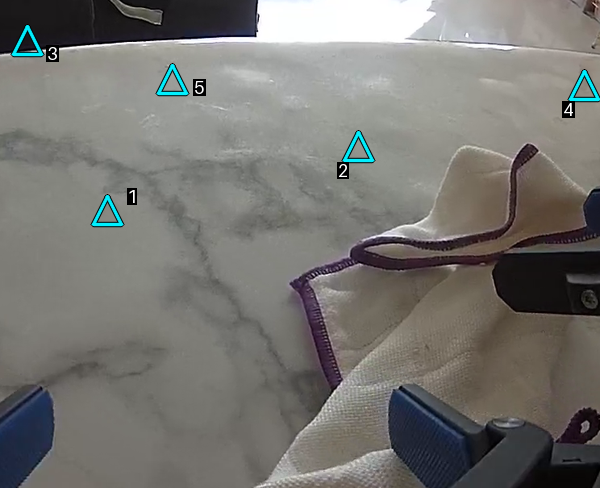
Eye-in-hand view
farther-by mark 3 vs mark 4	41 centimeters.
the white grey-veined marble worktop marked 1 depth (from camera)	29 centimeters.
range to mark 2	35 centimeters.
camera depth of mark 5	40 centimeters.
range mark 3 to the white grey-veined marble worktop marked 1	73 centimeters.
